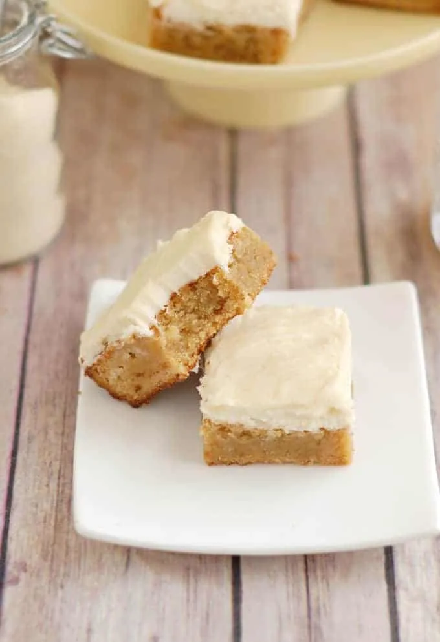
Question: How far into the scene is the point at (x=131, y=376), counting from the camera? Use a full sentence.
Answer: The camera is separated from the point at (x=131, y=376) by 0.394 m.

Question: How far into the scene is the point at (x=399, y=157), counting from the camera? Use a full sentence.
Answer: The camera is separated from the point at (x=399, y=157) by 0.491 m.

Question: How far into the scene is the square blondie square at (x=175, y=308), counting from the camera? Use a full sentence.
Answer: The camera is separated from the square blondie square at (x=175, y=308) by 0.392 m.

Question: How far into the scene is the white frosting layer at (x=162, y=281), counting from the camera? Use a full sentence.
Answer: The camera is separated from the white frosting layer at (x=162, y=281) by 0.388 m.

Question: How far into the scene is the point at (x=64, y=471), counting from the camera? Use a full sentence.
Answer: The camera is separated from the point at (x=64, y=471) by 0.399 m.

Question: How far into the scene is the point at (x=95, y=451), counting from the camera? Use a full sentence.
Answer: The camera is separated from the point at (x=95, y=451) by 0.389 m.

